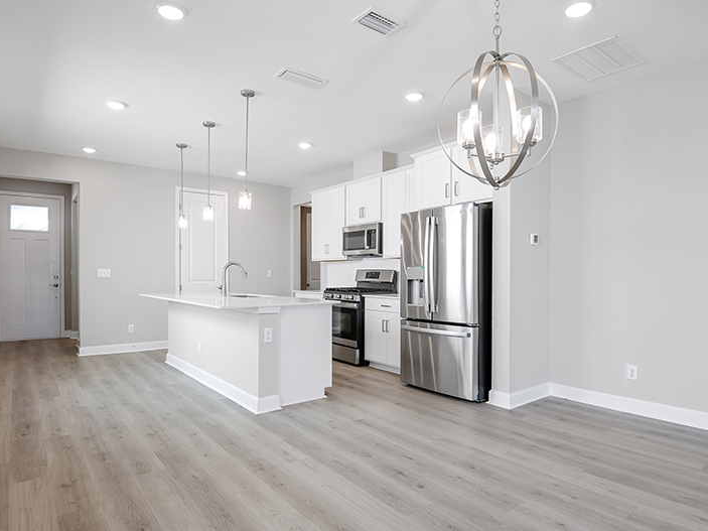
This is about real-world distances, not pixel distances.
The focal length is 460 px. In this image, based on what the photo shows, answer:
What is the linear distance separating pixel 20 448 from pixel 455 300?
128 inches

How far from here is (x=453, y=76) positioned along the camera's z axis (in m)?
3.50

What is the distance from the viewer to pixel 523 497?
2.23m

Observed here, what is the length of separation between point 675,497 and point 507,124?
2778mm

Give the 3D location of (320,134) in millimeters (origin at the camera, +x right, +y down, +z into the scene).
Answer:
(-362, -1418, 4976)

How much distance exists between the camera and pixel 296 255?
7869 millimetres

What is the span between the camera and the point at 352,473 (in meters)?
2.50

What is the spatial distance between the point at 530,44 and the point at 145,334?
229 inches

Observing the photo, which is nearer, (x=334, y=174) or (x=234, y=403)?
(x=234, y=403)

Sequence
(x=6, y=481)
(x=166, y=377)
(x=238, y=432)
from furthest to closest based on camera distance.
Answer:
(x=166, y=377) → (x=238, y=432) → (x=6, y=481)

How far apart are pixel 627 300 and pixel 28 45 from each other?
4668 millimetres

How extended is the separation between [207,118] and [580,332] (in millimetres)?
3920

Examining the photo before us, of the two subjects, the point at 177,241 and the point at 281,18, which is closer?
the point at 281,18

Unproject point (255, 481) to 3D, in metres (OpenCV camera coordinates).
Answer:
(-0.52, 1.13, 2.40)

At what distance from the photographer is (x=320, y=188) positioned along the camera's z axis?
7.04m

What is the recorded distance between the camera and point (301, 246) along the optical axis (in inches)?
315

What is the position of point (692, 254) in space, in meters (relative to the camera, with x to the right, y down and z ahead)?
(2.42, -0.08, 3.32)

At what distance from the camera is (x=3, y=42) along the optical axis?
296 centimetres

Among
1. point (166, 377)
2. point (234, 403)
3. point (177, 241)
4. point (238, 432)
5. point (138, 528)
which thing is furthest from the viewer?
point (177, 241)

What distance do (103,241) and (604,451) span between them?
19.9 ft

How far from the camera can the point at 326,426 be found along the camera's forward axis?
3.25m

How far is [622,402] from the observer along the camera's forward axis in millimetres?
3647

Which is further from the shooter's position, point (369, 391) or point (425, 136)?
point (425, 136)
